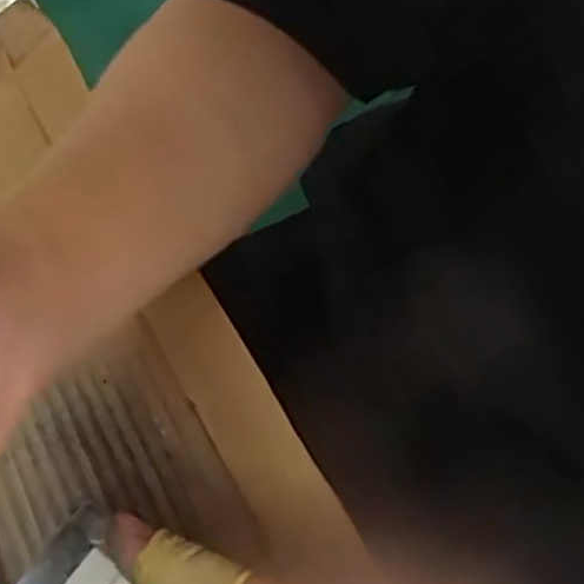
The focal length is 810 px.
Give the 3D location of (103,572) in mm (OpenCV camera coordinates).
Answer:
(-55, 83, 235)

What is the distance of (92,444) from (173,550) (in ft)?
0.251

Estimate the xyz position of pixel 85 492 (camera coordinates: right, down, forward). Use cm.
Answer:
(-7.3, 7.1, 28.1)

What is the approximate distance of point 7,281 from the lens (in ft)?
0.600

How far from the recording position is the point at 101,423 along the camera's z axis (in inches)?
11.54

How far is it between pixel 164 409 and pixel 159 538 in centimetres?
7.4

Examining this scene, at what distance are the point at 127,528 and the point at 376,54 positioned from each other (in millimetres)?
201

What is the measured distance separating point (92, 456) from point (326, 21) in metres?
0.186

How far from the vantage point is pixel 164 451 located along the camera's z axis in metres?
0.293

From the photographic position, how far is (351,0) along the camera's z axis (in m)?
0.308

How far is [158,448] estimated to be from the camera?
29.3 centimetres

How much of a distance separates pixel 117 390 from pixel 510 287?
0.208 metres

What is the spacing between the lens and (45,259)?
0.674 feet

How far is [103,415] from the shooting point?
0.294 metres

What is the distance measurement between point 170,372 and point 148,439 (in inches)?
1.04

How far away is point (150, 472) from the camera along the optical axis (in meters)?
0.289

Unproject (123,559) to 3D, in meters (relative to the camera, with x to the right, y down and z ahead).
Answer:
(-0.048, 0.076, 0.229)

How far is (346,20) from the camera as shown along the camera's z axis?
0.316m
